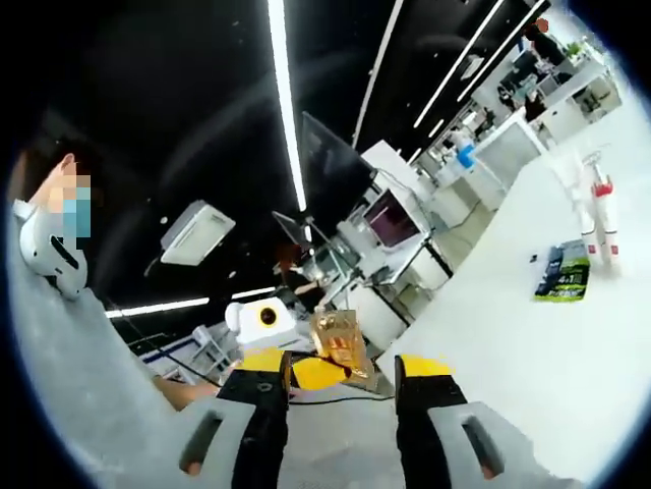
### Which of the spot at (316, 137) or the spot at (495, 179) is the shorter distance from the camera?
Closer: the spot at (316, 137)

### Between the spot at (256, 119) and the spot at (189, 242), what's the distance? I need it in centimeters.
They're about 163.1 cm apart.

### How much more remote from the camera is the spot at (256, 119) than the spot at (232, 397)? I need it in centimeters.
Roughly 183.4 cm.

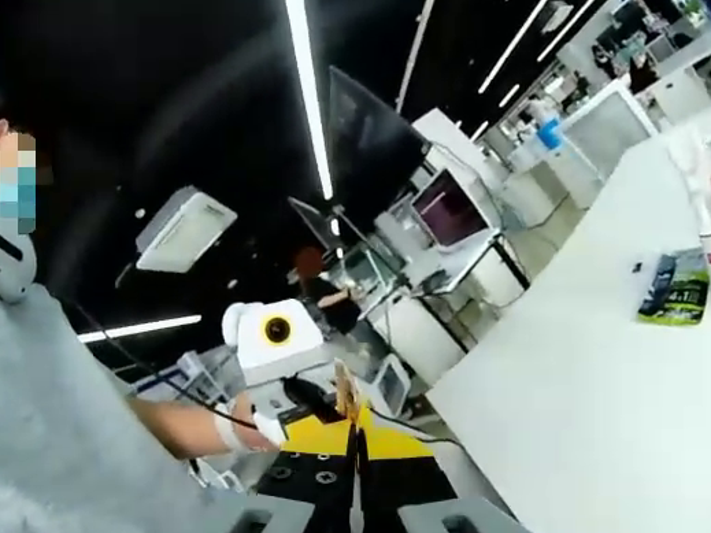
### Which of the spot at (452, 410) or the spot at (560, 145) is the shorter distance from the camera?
Closer: the spot at (452, 410)

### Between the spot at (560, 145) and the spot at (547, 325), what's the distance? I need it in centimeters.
They're about 260.2 cm apart.

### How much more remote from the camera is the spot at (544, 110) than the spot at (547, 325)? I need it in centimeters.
Roughly 278.6 cm.

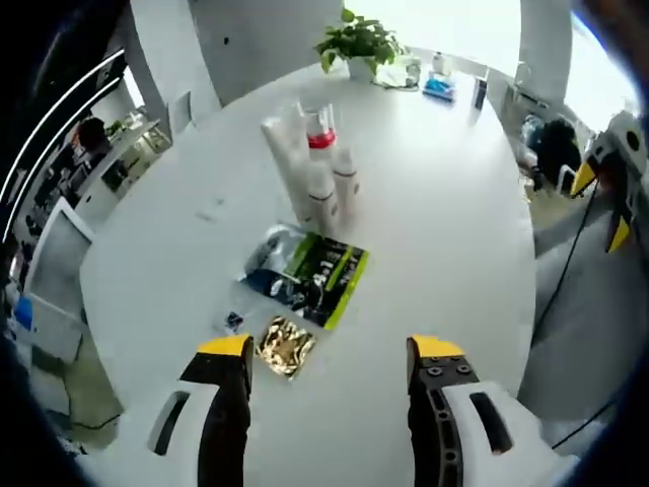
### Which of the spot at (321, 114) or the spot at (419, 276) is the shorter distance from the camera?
Closer: the spot at (321, 114)

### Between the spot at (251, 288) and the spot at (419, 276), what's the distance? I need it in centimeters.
They're about 22.1 cm apart.

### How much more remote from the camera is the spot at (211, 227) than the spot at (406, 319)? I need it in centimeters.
Roughly 11.7 cm.

